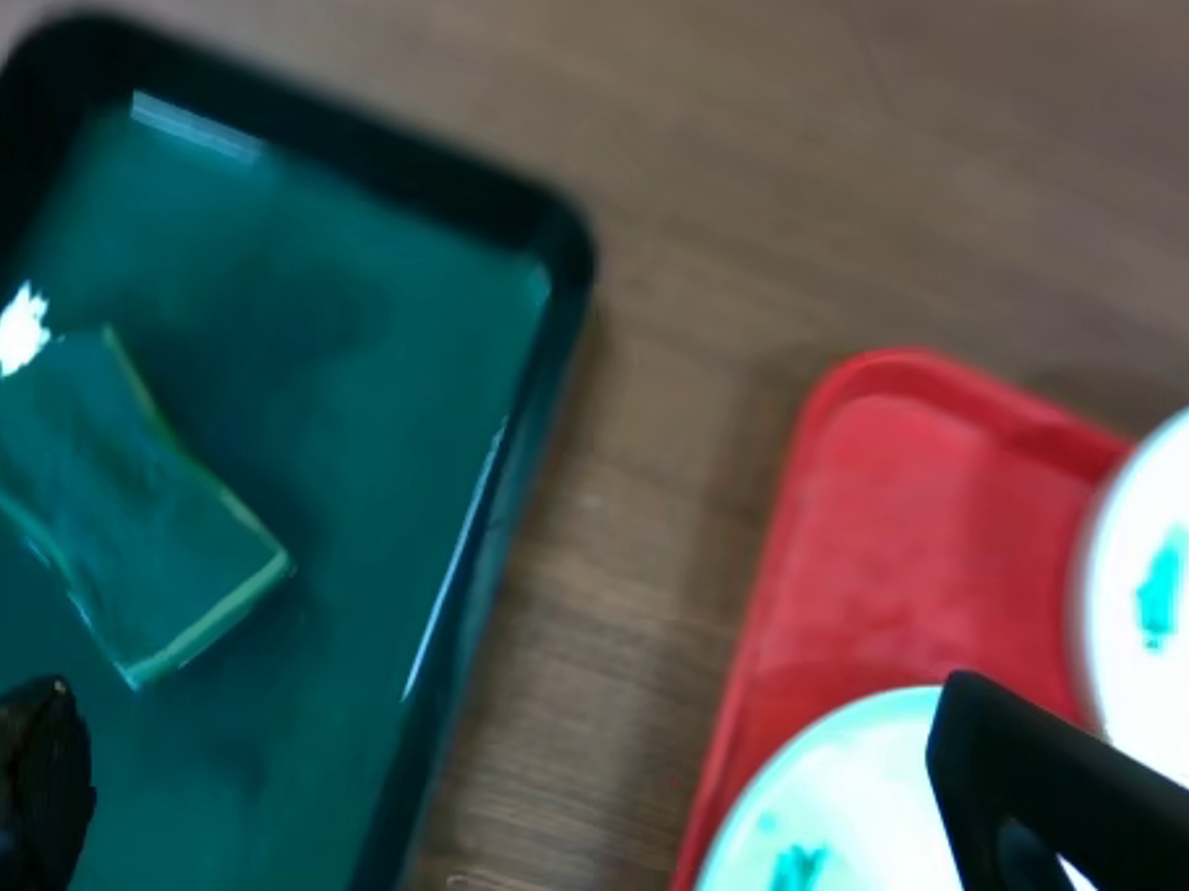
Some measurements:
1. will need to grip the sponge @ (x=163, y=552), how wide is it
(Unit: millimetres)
45 millimetres
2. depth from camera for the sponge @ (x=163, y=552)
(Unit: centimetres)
22.8 centimetres
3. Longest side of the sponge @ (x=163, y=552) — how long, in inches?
3.6 inches
